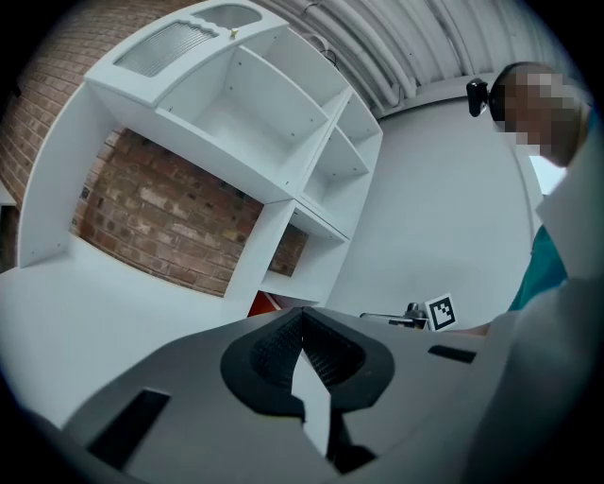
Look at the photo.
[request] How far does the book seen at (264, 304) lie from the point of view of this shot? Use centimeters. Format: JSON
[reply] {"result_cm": 47.5}
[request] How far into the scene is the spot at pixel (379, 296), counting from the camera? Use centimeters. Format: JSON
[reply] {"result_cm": 66.4}
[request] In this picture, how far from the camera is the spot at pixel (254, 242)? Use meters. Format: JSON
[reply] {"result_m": 0.470}
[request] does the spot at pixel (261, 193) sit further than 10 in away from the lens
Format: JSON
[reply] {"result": true}
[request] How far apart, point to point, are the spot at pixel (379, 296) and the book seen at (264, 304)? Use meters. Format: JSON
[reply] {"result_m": 0.577}
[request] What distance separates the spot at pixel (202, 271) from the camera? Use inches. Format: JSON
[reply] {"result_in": 20.6}
